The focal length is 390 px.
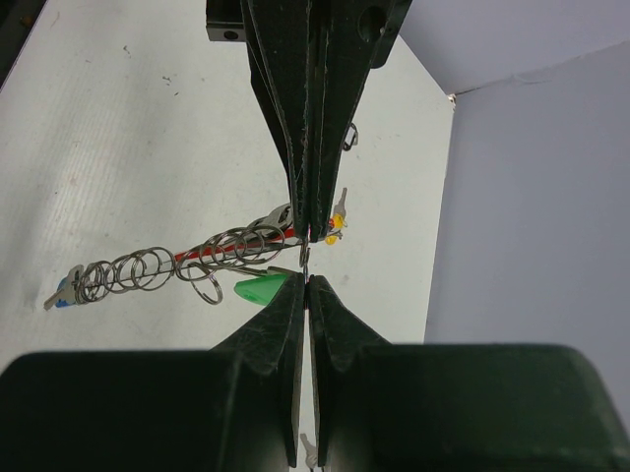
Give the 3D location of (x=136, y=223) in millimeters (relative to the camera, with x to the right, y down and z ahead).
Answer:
(-164, -10, 360)

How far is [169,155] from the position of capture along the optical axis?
386 mm

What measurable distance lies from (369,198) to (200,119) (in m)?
0.310

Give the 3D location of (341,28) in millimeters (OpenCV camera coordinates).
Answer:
(8, -60, 111)

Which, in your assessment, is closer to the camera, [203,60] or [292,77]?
[292,77]

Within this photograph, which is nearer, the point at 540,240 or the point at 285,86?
the point at 285,86

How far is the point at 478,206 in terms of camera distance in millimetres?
768

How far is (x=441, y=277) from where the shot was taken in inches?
30.27

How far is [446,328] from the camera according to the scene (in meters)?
0.725

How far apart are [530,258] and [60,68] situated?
70.6 cm

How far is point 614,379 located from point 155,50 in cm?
71.2

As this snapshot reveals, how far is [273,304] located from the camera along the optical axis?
110 mm

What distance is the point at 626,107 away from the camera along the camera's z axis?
64.6cm

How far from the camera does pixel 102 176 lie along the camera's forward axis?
34.0 cm

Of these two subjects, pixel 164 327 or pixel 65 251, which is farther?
pixel 164 327

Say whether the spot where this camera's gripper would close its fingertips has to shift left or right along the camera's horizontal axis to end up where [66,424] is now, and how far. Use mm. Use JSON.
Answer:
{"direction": "left", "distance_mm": 16}

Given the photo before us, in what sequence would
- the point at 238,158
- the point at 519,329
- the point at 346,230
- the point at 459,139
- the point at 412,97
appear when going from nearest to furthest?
the point at 238,158
the point at 346,230
the point at 519,329
the point at 412,97
the point at 459,139

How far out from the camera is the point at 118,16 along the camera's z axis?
1.169 feet

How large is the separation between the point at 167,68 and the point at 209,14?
265 millimetres

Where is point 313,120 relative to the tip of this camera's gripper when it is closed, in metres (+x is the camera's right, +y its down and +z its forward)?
(0.003, -0.056, -0.022)

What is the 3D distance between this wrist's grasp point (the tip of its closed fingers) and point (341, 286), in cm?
42.3

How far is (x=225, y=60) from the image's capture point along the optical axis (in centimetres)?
44.0

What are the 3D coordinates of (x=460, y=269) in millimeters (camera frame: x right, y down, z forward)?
(285, 68, 749)

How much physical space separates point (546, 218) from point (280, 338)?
72.1cm

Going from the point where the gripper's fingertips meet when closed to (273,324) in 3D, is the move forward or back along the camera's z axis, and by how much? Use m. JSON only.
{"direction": "back", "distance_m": 0.056}

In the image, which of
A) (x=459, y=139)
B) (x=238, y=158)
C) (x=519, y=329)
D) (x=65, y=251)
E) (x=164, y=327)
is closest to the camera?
(x=65, y=251)

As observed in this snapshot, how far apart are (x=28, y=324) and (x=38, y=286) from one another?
29 millimetres
